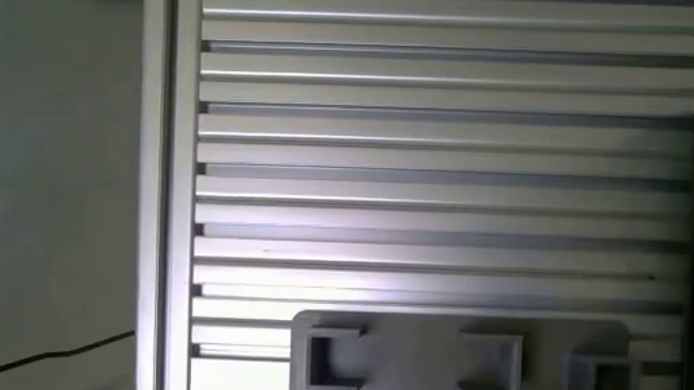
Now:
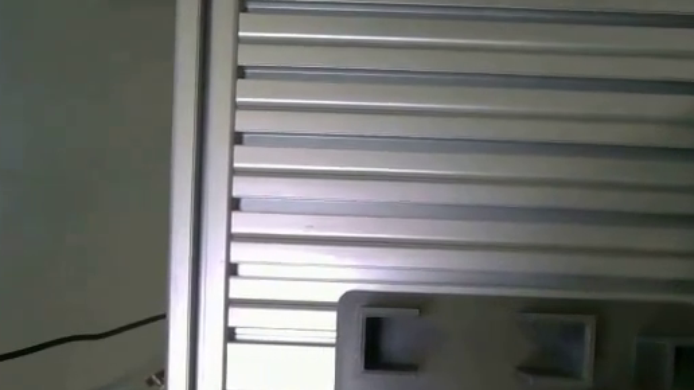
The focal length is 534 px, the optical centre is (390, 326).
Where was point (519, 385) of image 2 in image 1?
out of view
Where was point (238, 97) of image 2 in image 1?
[201, 131]
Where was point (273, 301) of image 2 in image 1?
[235, 320]
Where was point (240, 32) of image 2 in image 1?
[202, 70]
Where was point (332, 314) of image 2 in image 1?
[288, 332]
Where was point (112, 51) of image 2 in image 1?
[102, 59]
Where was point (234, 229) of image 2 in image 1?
[197, 253]
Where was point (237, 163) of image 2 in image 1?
[199, 191]
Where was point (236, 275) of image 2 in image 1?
[199, 295]
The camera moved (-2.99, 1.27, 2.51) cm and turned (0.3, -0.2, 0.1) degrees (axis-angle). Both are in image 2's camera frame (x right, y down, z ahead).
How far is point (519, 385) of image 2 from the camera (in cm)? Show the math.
Match in image 1: out of view, so can't triangulate
Depth ~ 31.8 cm
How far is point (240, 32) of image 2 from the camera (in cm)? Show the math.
Match in image 1: (202, 70)
Lens distortion: small
Without the rotation = (202, 70) rotated by (-0.3, 0.2, -0.1) degrees = (204, 74)
Disparity in y = 74 - 32 = 42 px
Pixels from centre = 74 - 326 = -252 px
Depth = (focal length * move down - pixels from centre * move ahead) / disparity = (534 * 1.27 - (-252) * 2.51) / 42 = (678.18 - (-632.52)) / 42 = 1310.7 / 42 = 31.2 cm
